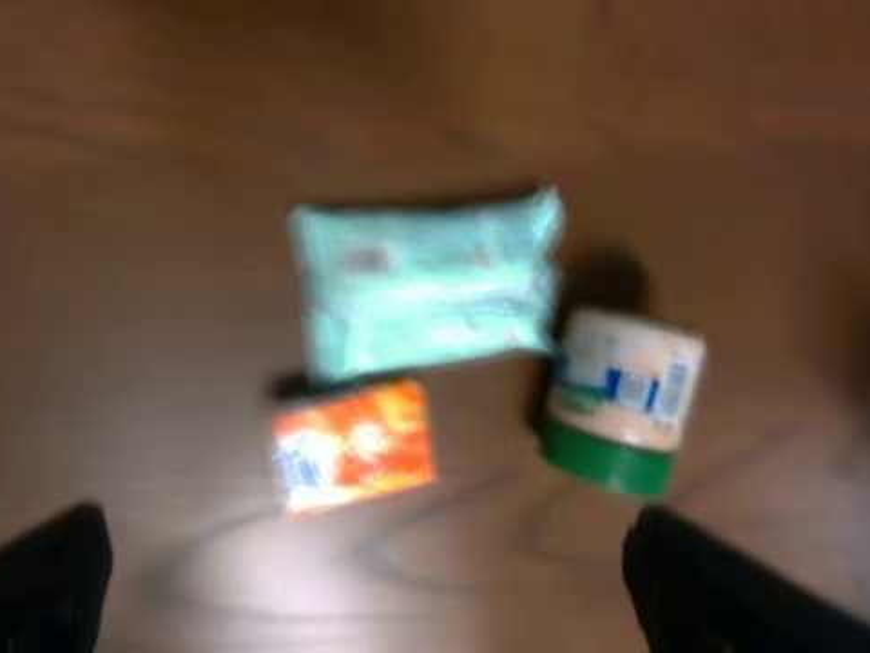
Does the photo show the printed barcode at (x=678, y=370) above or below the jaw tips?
Above
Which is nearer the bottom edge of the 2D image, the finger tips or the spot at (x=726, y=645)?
The spot at (x=726, y=645)
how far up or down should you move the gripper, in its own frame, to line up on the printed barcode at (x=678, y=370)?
Down 6.9cm
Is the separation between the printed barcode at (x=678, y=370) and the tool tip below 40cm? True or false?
True
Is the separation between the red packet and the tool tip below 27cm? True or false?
True
